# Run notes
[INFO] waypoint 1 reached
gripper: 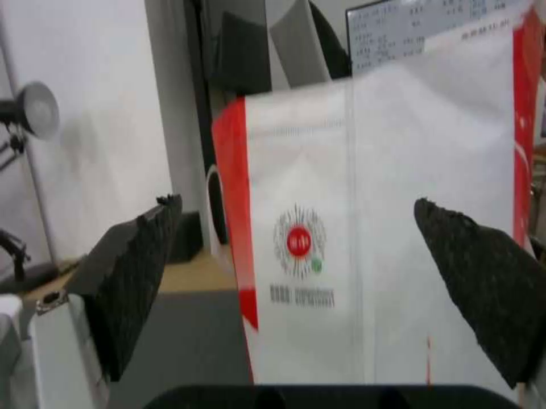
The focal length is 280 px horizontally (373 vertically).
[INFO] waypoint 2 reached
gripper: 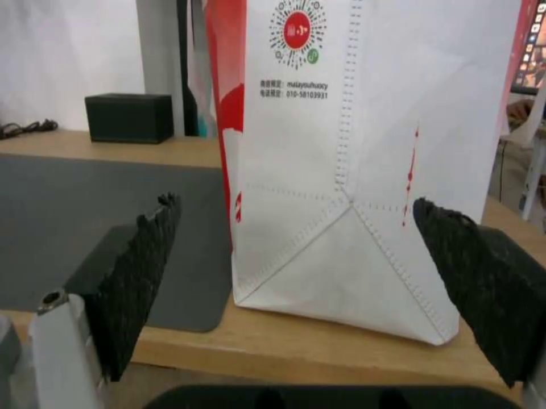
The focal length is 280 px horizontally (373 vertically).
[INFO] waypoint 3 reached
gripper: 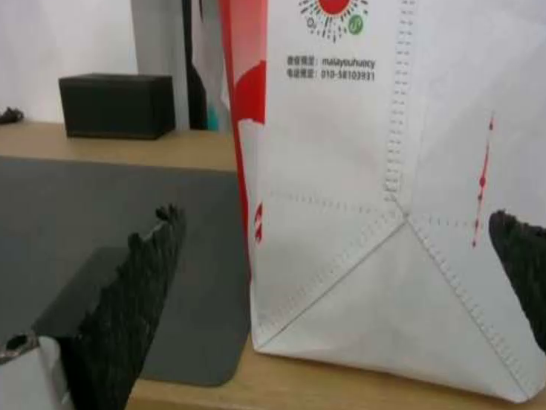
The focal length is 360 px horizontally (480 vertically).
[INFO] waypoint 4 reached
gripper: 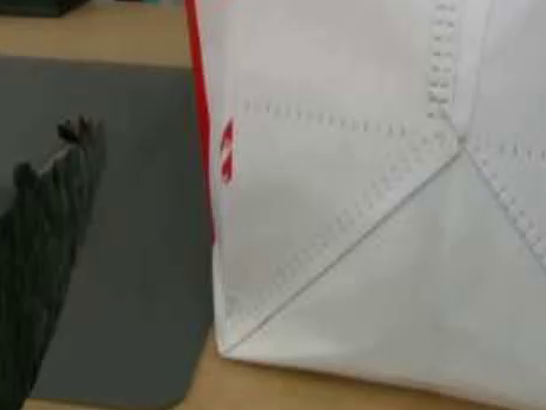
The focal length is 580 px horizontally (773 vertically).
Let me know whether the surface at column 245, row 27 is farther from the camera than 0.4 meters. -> nope
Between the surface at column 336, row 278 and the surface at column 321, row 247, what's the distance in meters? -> 0.012 meters
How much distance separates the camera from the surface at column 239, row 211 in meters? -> 0.259 meters
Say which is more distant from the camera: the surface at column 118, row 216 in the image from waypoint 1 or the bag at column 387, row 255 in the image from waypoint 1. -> the surface at column 118, row 216 in the image from waypoint 1
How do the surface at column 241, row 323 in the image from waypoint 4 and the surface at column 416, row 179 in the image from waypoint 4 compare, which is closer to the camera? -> the surface at column 416, row 179 in the image from waypoint 4
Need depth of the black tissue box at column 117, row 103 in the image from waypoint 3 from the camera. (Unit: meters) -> 0.801 meters
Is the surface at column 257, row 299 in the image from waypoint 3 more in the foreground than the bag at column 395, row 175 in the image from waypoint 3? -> nope
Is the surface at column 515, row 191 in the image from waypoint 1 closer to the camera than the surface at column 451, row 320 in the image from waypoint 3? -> yep
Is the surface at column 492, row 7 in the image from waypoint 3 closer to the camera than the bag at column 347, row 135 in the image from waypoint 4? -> yep
